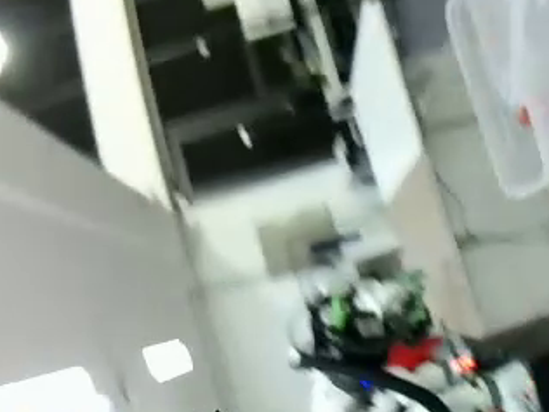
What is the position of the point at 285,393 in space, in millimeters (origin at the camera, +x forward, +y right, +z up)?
(5131, 69, -1562)

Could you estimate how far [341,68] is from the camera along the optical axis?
4849 mm

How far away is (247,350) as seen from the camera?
17.057 feet

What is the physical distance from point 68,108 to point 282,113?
6.211 feet

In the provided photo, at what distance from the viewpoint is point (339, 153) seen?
5073 millimetres

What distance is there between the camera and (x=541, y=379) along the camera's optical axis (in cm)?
183.5

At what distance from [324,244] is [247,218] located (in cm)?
66.9

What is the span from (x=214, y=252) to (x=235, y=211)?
1.274 feet

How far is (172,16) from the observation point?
5.345 m

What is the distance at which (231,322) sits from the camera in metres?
5.225

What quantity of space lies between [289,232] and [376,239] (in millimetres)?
709

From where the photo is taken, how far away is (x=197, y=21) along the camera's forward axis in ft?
17.425

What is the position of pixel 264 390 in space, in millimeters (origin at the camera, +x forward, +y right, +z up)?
(5167, -107, -1538)

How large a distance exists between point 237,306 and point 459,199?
9.005ft

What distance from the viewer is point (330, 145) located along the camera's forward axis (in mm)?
5088

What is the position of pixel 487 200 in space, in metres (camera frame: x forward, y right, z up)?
(2.899, 1.011, 0.034)

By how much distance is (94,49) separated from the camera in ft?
17.272

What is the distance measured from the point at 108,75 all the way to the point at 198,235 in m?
1.586
